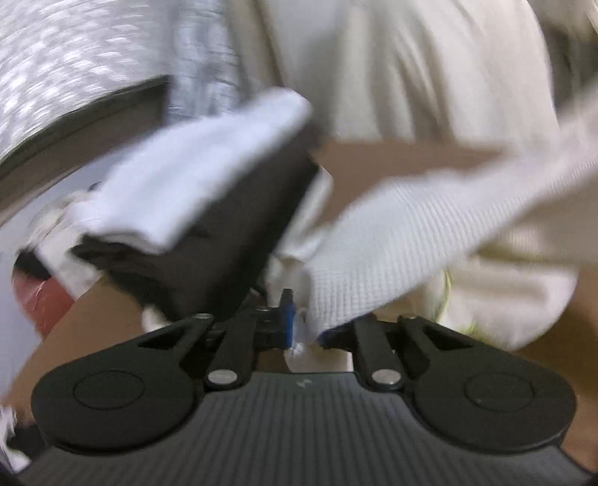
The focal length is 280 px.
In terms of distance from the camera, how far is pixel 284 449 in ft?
0.138

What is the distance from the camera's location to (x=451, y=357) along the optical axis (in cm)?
6.5

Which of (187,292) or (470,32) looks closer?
(187,292)

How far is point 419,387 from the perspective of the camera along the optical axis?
2.20 inches

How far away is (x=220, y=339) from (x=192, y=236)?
24.4cm

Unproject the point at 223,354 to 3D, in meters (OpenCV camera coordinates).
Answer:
(-0.022, 0.030, 0.071)

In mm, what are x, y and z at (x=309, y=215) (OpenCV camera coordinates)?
(10, -46, 436)

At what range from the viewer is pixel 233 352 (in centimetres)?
7.2

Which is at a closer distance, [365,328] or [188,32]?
[365,328]

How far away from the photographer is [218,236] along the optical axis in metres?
0.320

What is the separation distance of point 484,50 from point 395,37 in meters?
0.281

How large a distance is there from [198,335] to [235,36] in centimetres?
117.1

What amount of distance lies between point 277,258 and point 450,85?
70.5 cm

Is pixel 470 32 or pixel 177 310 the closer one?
pixel 177 310

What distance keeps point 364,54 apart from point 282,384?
0.977 metres

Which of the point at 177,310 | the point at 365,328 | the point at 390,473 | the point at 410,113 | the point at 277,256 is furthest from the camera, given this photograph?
the point at 410,113

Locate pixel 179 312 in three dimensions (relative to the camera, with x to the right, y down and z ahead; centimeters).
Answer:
(-12.5, 6.9, 26.0)

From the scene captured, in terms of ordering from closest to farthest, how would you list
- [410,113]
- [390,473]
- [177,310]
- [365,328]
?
[390,473] < [365,328] < [177,310] < [410,113]

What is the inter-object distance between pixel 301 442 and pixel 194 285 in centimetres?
26.1

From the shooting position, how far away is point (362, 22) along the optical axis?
2.312ft

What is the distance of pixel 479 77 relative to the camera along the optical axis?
59.9 centimetres

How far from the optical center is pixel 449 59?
1.984ft

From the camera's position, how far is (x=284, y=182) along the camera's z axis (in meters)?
0.402
